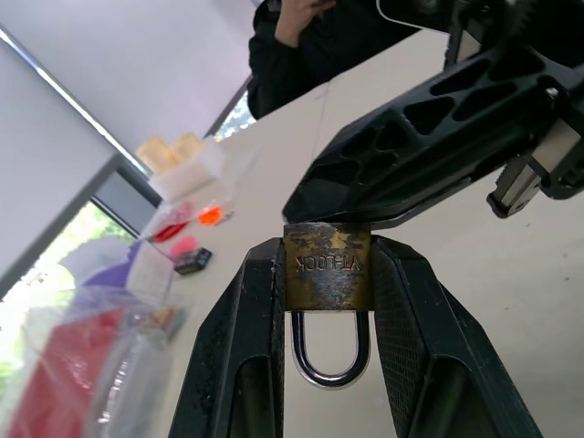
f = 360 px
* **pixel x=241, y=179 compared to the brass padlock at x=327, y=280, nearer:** The brass padlock at x=327, y=280
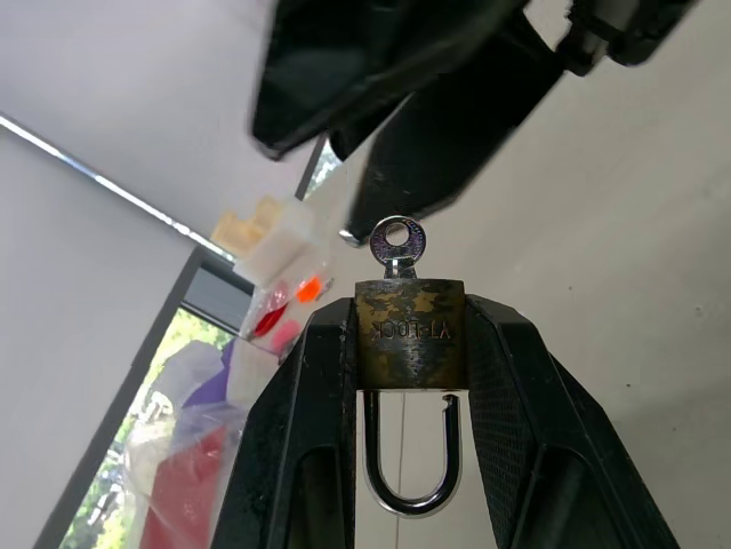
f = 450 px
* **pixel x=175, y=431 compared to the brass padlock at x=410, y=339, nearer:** The brass padlock at x=410, y=339
